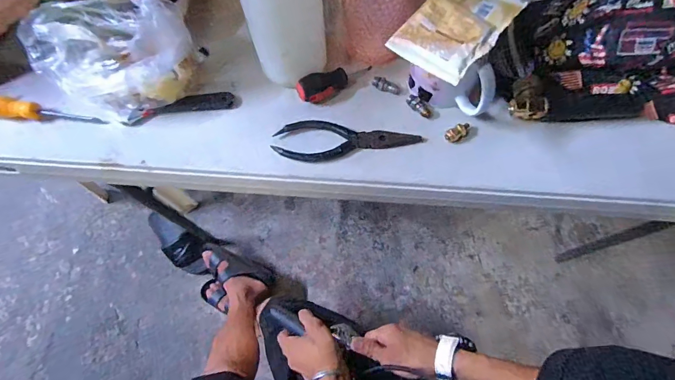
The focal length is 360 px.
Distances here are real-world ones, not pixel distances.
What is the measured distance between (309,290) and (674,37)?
0.94 m

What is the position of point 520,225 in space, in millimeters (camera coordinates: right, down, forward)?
(552, 108, 1098)

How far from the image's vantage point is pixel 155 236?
1.12 m

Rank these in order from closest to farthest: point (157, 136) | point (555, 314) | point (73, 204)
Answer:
1. point (157, 136)
2. point (555, 314)
3. point (73, 204)

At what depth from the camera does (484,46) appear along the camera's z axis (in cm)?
34.7

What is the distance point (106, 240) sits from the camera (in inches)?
44.41

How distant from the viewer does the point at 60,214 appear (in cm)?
118.5

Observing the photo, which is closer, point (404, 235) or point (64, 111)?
point (64, 111)

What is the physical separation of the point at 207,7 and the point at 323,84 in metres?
0.21

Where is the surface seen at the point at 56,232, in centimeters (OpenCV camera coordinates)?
(-89.8, 13.6, 116.0)

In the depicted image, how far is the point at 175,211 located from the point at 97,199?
0.27 metres

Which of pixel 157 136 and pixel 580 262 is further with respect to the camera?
pixel 580 262

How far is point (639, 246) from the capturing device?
1.08m

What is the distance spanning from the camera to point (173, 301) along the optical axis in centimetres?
108.3

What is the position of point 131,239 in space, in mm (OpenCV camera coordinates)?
(-638, 153, 1127)

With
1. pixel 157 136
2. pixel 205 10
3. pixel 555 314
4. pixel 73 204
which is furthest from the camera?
pixel 73 204

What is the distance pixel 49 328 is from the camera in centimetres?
107.1

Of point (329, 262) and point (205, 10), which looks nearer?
point (205, 10)

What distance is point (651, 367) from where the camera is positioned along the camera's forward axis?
986mm

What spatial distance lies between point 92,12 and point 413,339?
0.58 meters

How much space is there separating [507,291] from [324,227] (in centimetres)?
56.4

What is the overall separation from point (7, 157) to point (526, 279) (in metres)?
1.17

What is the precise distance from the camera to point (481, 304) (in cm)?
103.8
